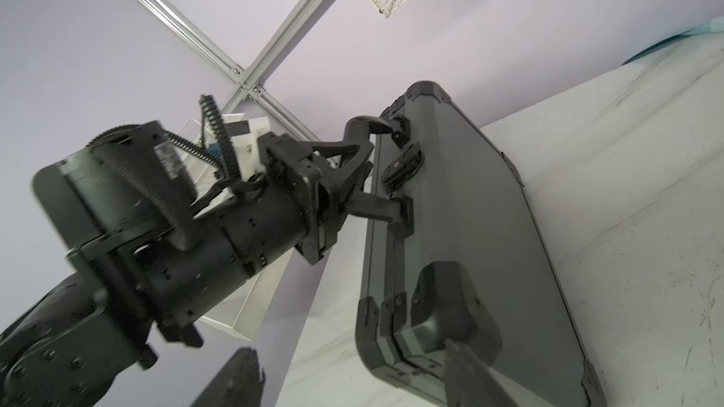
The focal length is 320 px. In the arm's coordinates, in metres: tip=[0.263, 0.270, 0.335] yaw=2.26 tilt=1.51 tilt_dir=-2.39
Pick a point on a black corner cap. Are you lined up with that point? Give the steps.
Black corner cap: pixel (449, 306)
Where the gripper would land if it went straight down: below the image
Offset right in the image ≈ -0.011 m
Offset up in the image ≈ 0.080 m
Image right, in the arm's axes = (cos(yaw), sin(yaw)) = (cos(2.26), sin(2.26)) = (-0.636, 0.772)
Image up, in the arm's axes = (-sin(yaw), cos(yaw)) = (-0.772, -0.636)
Move = offset right × image right + offset up × image up = -0.011 × (-0.636, 0.772) + 0.080 × (-0.772, -0.636) = (-0.055, -0.059) m
New position = tip + move = (0.263, 0.270) + (-0.055, -0.059) = (0.208, 0.211) m
Distance to move = √((-0.055)² + (-0.059)²) = 0.081 m
Lined up (within 0.02 m)? 0.081 ≥ 0.02, so no
